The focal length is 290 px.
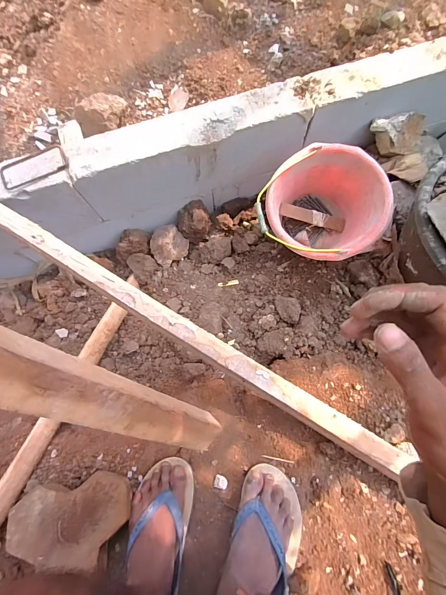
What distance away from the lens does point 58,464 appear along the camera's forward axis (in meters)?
0.600

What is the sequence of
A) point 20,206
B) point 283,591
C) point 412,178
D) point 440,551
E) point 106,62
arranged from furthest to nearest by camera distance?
point 106,62, point 412,178, point 20,206, point 283,591, point 440,551

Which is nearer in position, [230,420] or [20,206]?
[230,420]

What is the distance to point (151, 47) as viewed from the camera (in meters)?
1.227

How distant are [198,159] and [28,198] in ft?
1.375

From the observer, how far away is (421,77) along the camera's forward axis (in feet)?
2.493

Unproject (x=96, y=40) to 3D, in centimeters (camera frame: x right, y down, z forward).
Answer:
(-52.4, -106.3, 120.8)

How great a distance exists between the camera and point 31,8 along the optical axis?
4.158 feet

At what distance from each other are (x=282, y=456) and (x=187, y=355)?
33.6 cm

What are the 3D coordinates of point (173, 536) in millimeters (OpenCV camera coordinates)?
(-84, 401, 491)

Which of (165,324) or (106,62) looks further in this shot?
(106,62)

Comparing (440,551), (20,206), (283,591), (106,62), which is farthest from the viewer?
(106,62)

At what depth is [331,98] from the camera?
2.388 feet

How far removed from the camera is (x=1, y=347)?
0.762 ft

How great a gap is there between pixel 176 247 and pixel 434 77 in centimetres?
84.0

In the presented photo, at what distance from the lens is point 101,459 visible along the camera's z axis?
1.949 feet

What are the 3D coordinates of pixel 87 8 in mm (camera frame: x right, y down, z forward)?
(-552, -1180, 1195)

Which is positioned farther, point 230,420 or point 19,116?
point 19,116

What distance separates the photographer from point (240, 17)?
50.79 inches

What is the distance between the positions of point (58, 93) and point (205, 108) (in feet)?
2.994

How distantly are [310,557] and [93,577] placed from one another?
43.8cm

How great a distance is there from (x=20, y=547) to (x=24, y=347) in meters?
0.475

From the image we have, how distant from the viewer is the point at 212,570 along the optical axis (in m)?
0.510
